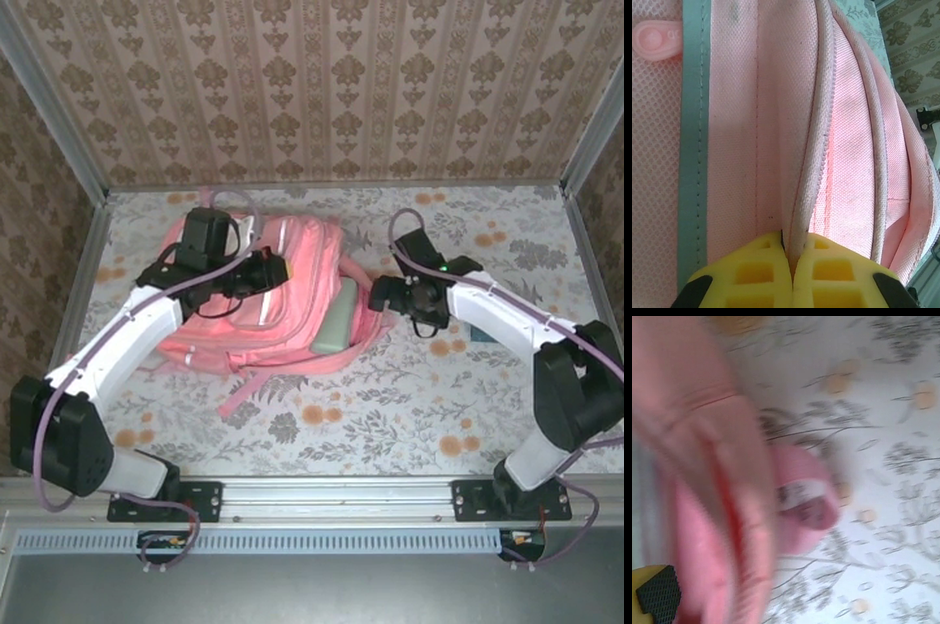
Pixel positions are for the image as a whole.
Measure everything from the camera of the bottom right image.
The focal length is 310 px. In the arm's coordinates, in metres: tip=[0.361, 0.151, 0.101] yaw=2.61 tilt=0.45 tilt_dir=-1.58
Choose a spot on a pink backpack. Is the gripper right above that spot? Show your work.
Pink backpack: pixel (704, 499)
Where the gripper would land: (864, 514)
Offset right in the picture ≈ -0.053 m
Offset up in the picture ≈ 0.020 m
Picture right, in the arm's axes = (cos(yaw), sin(yaw)) = (cos(2.61), sin(2.61)) = (-0.862, 0.507)
Picture up, in the arm's axes = (-sin(yaw), cos(yaw)) = (-0.507, -0.862)
Move = offset right * picture right + offset up * picture up = -0.053 * (-0.862, 0.507) + 0.020 * (-0.507, -0.862) = (0.036, -0.044) m
Target = tip + move = (0.361, 0.151) + (0.036, -0.044) = (0.397, 0.107) m
Length of the move = sqrt(0.036^2 + (-0.044)^2) = 0.057 m
Lined up (within 0.02 m)? 0.057 >= 0.02, so no
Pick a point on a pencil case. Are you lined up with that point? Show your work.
Pencil case: pixel (741, 451)
Where the gripper would land: (864, 514)
Offset right in the picture ≈ -0.045 m
Offset up in the picture ≈ 0.037 m
Picture right, in the arm's axes = (cos(yaw), sin(yaw)) = (cos(2.61), sin(2.61)) = (-0.862, 0.507)
Picture up, in the arm's axes = (-sin(yaw), cos(yaw)) = (-0.507, -0.862)
Move = offset right * picture right + offset up * picture up = -0.045 * (-0.862, 0.507) + 0.037 * (-0.507, -0.862) = (0.020, -0.055) m
Target = tip + move = (0.361, 0.151) + (0.020, -0.055) = (0.381, 0.096) m
Length of the move = sqrt(0.020^2 + (-0.055)^2) = 0.059 m
Lined up (within 0.02 m)? 0.059 >= 0.02, so no
